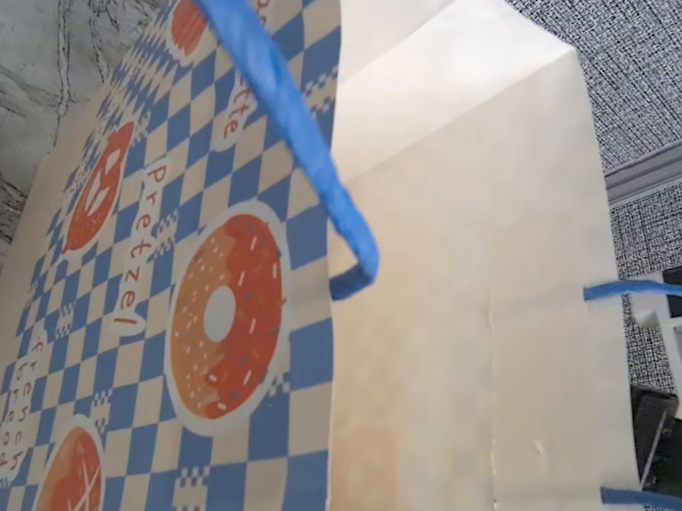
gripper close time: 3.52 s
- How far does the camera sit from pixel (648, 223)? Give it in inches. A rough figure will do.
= 37
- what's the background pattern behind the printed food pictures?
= It's a blue and beige checkerboard.
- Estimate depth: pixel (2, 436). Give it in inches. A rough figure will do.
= 8
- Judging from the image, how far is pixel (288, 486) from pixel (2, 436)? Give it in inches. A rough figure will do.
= 7
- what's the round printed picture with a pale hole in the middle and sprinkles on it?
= a donut
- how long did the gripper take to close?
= It took 3.52 s to close.
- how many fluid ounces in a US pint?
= 16 fluid ounces
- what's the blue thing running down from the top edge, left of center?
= That's a twisted cord handle.
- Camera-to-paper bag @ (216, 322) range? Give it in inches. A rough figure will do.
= 5
